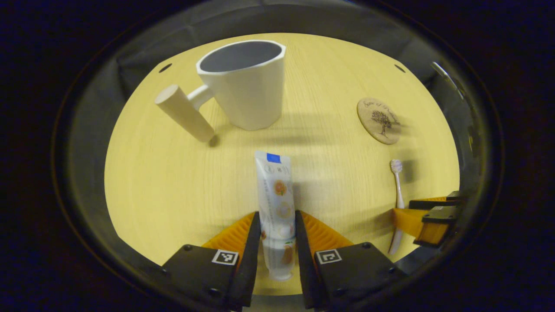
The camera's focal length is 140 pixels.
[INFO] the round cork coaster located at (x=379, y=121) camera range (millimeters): 178
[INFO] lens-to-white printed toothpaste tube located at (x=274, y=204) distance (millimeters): 115
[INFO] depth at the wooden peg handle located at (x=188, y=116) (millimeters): 94
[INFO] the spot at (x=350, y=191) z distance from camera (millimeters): 153
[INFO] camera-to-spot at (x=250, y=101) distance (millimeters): 111
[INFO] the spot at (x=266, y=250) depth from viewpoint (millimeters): 104
